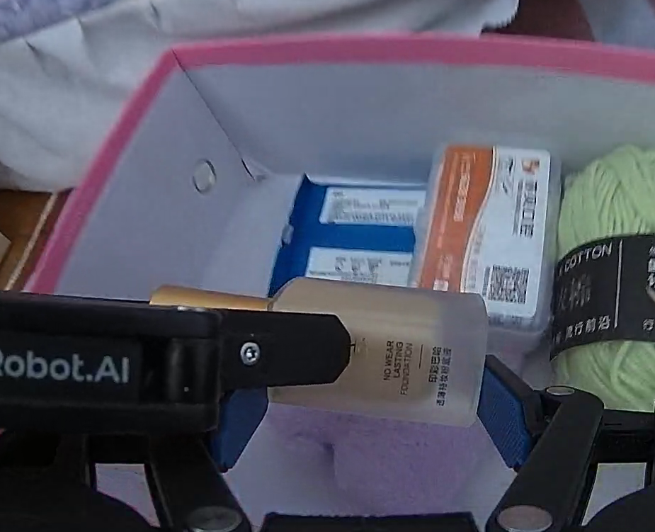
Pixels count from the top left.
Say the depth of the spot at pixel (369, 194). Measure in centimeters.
about 27.1 cm
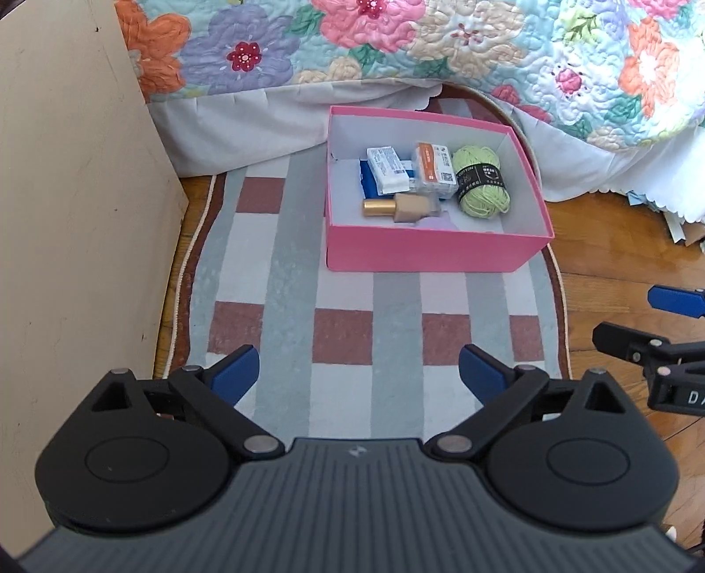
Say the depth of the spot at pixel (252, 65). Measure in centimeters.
about 36.3 cm
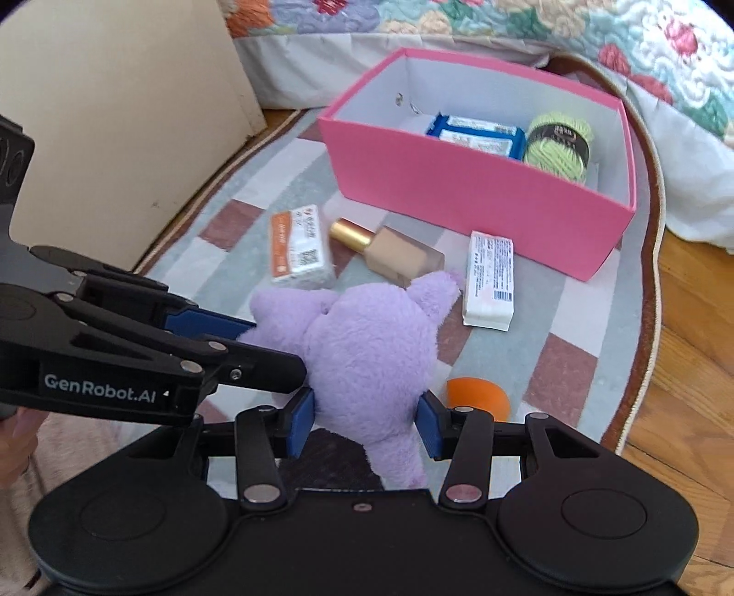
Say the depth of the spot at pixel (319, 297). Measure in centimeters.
about 15.3 cm
